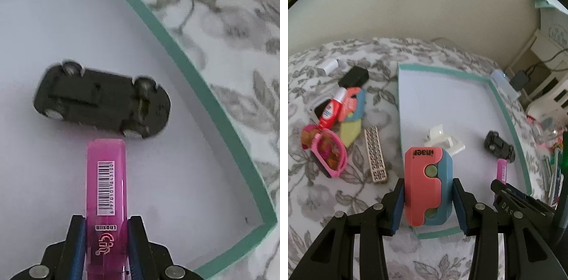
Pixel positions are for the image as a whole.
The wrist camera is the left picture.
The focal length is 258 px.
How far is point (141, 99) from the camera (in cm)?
13.6
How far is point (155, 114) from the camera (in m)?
0.13
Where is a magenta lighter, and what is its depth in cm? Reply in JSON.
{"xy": [105, 195], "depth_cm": 11.9}
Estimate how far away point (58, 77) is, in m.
0.14
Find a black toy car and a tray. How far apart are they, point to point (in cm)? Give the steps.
Black toy car: pixel (103, 101), depth ~ 13.4 cm
Tray: pixel (204, 86), depth ~ 13.6 cm
Offset across the image ~ 5.9 cm
Depth offset = 13.6 - 13.4 = 0.2 cm
Straight-line distance = sqrt(offset across the image**2 + depth offset**2) = sqrt(5.9**2 + 0.2**2) = 5.9 cm
